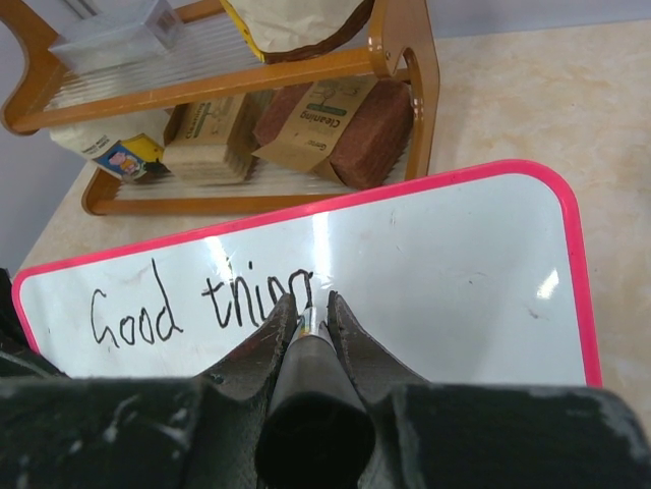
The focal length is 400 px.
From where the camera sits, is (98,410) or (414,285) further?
(414,285)

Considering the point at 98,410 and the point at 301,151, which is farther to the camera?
the point at 301,151

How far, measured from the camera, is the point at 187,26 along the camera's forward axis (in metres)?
0.43

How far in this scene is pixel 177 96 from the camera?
36.8 cm

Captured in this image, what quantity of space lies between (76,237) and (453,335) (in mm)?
617

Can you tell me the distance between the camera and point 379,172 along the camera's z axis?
0.39 meters

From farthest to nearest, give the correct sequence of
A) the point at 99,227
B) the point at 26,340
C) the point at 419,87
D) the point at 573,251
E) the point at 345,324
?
the point at 99,227, the point at 419,87, the point at 26,340, the point at 573,251, the point at 345,324

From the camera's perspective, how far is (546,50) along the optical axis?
0.42 m

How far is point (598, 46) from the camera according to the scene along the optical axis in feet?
1.30

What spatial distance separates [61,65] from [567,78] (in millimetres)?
610

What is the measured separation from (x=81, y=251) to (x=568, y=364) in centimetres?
63.1

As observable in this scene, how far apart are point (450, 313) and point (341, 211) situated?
0.07 metres

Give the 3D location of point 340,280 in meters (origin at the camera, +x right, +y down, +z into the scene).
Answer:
(0.007, 0.016, 0.197)

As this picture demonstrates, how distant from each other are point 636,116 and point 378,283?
32.7cm

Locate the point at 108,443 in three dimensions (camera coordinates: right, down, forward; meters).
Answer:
(-0.019, 0.017, 0.035)

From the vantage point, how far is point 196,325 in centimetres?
23.5

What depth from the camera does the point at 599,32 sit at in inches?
15.90

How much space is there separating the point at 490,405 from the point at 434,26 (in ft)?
1.84

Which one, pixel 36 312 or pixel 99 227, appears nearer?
pixel 36 312

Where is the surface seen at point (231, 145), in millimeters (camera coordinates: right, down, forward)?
(-108, -118, 459)

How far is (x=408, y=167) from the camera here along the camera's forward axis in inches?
14.94

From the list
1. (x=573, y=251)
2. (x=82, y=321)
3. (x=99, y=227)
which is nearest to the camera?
(x=573, y=251)

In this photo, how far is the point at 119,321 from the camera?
256 millimetres
